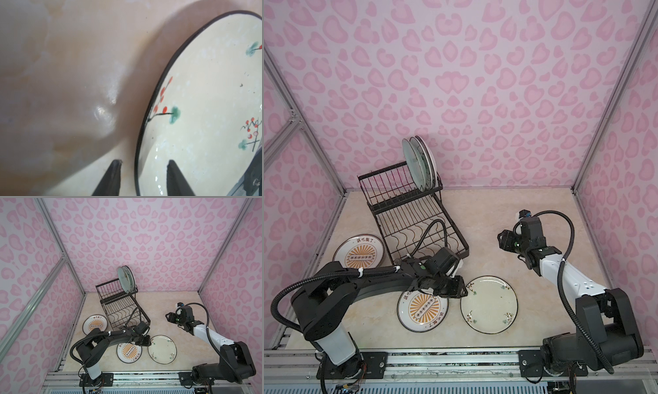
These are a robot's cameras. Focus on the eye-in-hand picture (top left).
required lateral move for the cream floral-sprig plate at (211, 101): right
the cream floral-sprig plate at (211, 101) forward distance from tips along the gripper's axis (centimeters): 6.1
